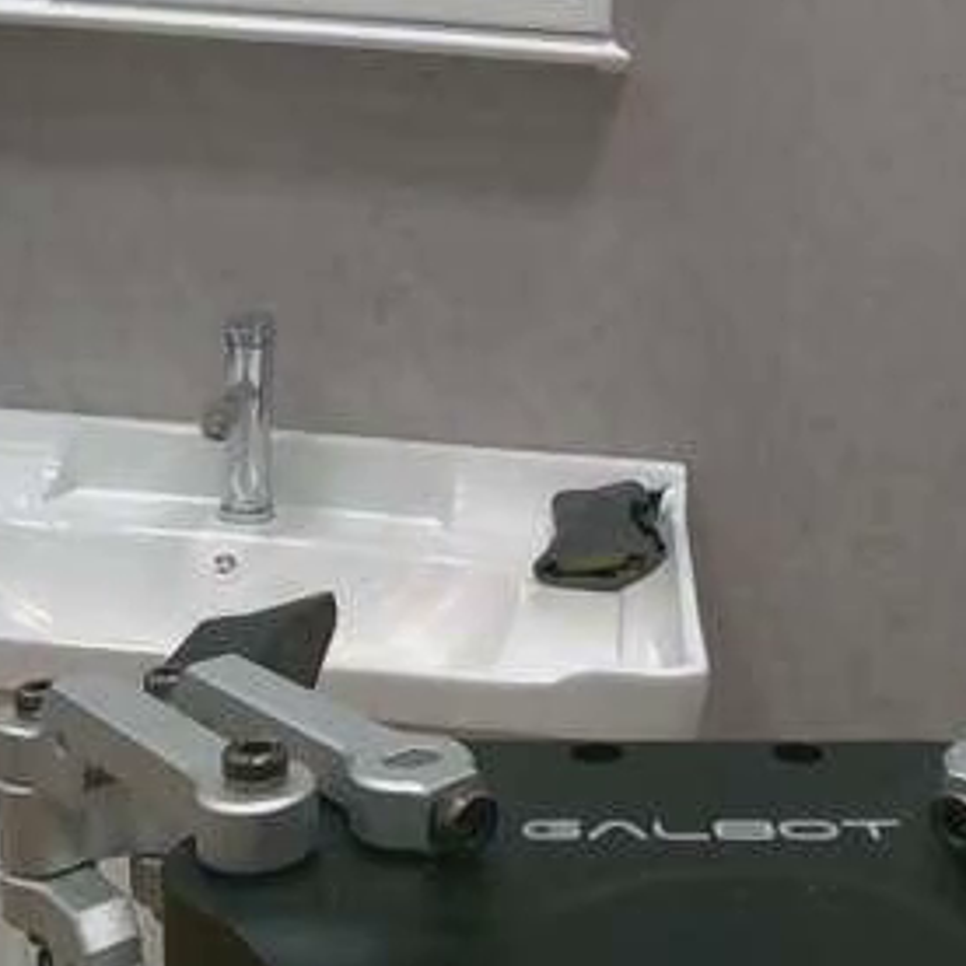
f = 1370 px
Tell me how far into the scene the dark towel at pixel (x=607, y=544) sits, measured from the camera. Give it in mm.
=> 1139 mm.
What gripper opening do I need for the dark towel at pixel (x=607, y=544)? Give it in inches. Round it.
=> 4 in.
